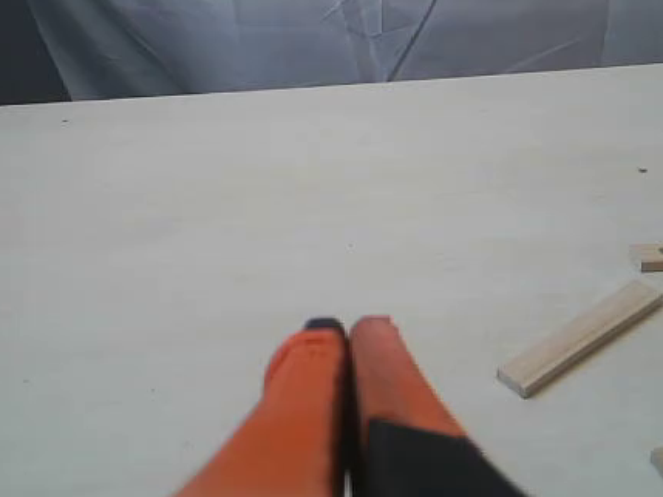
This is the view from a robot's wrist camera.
> At which pixel can you see a slanted stick, and how far away, in centimetres? Not visible? Then just say "missing".
[581, 338], 39.2 centimeters
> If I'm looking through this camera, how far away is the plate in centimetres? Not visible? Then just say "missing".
missing
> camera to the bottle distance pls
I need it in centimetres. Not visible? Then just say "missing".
missing
> Can you measure pixel [595, 215] to pixel [541, 246] in centimetres?
5.3 centimeters
